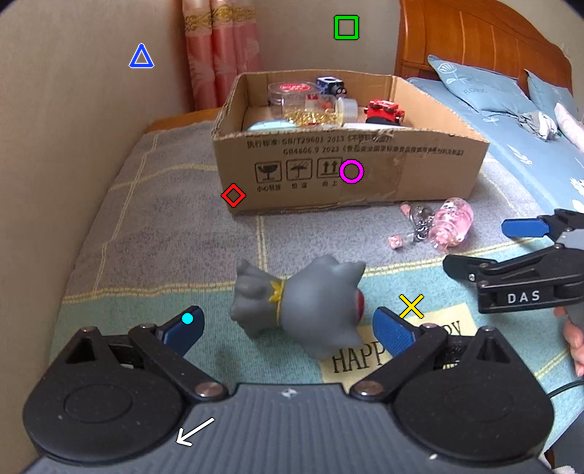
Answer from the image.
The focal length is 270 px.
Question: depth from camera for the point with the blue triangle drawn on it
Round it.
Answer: About 34 centimetres.

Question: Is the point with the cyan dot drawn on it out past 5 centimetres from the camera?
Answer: Yes.

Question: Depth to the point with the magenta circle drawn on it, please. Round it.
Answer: About 21 centimetres.

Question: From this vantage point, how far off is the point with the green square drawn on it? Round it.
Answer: About 100 centimetres.

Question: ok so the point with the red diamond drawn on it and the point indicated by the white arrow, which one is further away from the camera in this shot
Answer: The point with the red diamond drawn on it.

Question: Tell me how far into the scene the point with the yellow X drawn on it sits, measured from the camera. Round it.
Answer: About 18 centimetres.

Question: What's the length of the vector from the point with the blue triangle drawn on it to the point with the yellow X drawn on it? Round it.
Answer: About 54 centimetres.

